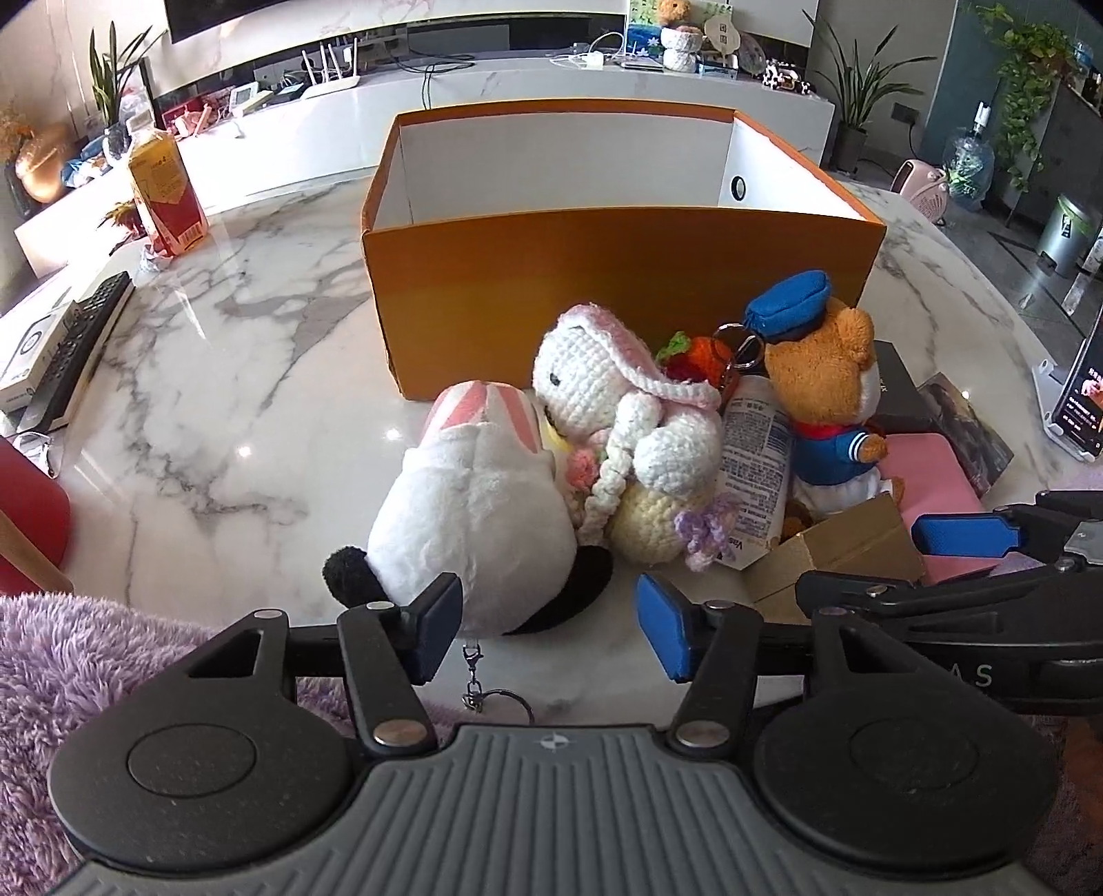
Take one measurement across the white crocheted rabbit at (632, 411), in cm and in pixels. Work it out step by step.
Real size ≈ 6.9 cm
Edges: (559, 433), (713, 388)
Size in pixels = √((713 − 559)² + (433 − 388)²) = 160 px
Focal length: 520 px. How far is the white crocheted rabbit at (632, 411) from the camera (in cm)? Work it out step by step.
Distance = focal length × real size / size in pixels = 520 × 6.9 / 160 = 22.4 cm
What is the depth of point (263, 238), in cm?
43.3
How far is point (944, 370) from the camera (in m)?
0.34
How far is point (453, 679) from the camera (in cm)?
20.5
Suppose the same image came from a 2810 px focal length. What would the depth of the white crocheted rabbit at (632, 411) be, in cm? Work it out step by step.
Distance = focal length × real size / size in pixels = 2810 × 6.9 / 160 = 121.2 cm
